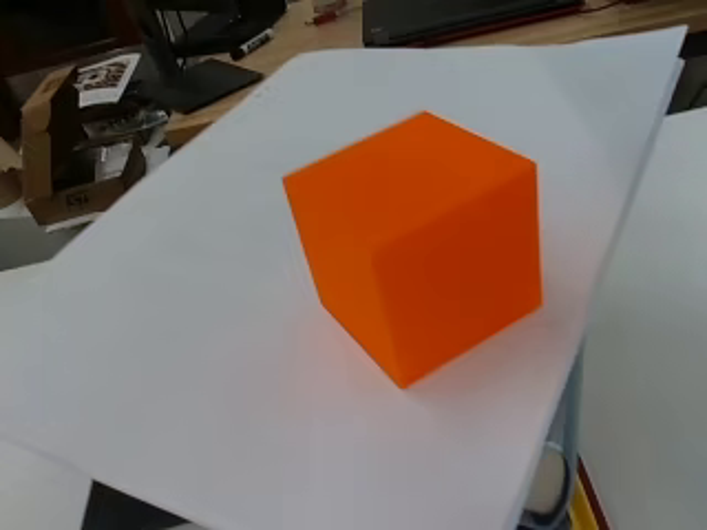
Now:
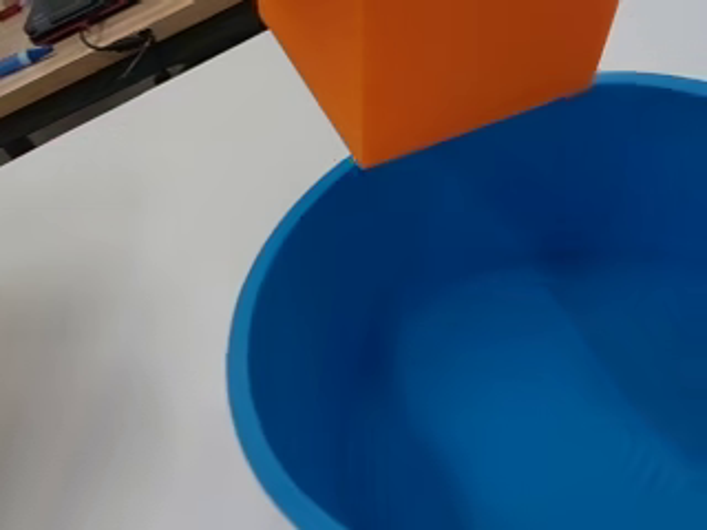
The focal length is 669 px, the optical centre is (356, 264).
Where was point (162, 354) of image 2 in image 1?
out of view
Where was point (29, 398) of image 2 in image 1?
[618, 397]
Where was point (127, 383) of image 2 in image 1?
out of view
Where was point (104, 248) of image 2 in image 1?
[643, 268]
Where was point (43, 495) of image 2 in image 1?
[686, 499]
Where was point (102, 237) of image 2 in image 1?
[635, 257]
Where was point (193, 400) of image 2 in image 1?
out of view
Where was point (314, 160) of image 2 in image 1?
out of view
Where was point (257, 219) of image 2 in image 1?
out of view
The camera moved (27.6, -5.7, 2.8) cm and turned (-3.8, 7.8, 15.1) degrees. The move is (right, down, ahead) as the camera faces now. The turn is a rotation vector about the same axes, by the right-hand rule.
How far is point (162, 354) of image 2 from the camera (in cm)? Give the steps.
In image 1: out of view, so can't triangulate
Estimated depth: about 34.8 cm
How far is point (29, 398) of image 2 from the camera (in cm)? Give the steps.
In image 1: (618, 397)
Lens distortion: small
Without the rotation = (618, 397) rotated by (3.8, -7.8, -15.1) degrees = (535, 290)
Disparity in x = 535 - 29 = 506 px
Pixels from centre = 535 - 356 = 179 px
Depth = (focal length * move right - pixels from centre * move ahead) / disparity = (669 * 27.6 - 179 * 2.8) / 506 = (18464.4 - 501.2) / 506 = 17963.2 / 506 = 35.5 cm
